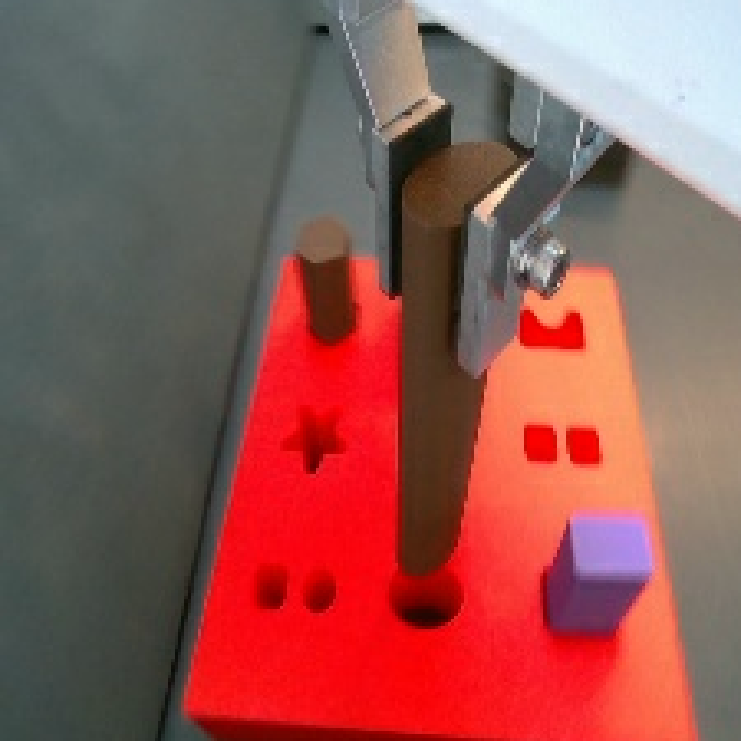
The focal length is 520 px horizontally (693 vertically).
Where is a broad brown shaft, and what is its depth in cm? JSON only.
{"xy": [439, 403], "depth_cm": 16.8}
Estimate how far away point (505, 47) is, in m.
0.09
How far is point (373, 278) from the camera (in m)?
0.36
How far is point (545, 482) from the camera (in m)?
0.28
